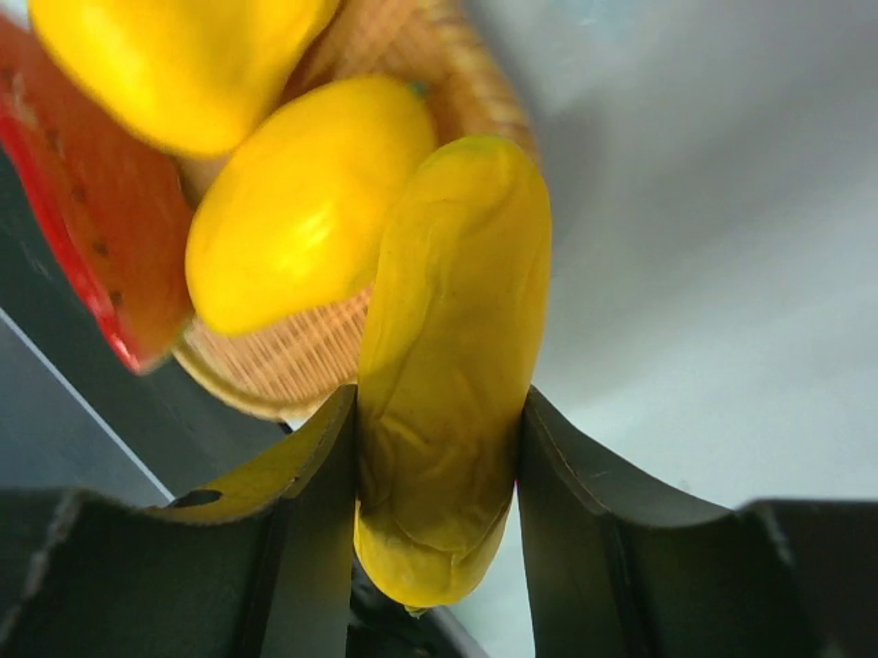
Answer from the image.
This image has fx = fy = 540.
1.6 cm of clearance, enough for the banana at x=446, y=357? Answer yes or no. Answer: no
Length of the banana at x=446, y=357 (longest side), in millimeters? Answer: 109
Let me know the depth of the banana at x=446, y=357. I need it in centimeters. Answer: 11.6
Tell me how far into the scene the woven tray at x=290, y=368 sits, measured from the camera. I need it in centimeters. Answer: 25.7
